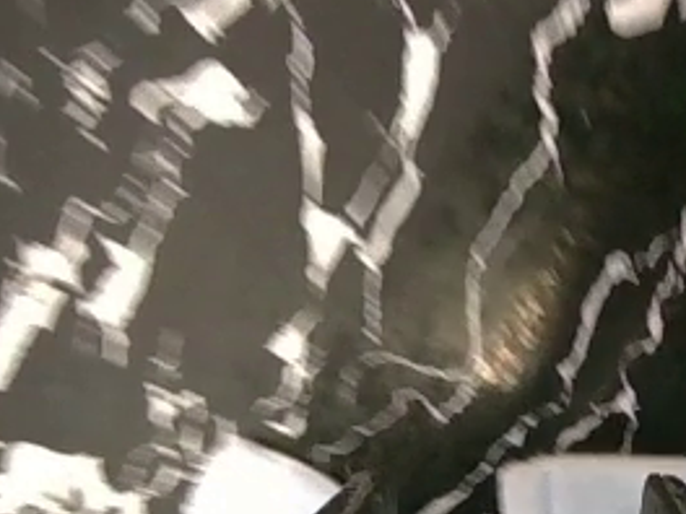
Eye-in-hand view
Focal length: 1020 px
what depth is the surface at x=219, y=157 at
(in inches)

Around 7.6 inches.

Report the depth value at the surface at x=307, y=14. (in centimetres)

Around 18.8 centimetres.

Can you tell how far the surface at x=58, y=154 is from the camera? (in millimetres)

Around 206 millimetres.

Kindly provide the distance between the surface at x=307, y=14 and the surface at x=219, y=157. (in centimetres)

Around 3.0 centimetres.

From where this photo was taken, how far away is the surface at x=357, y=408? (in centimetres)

Around 17.7 centimetres.

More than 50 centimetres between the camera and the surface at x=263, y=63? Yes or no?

No.

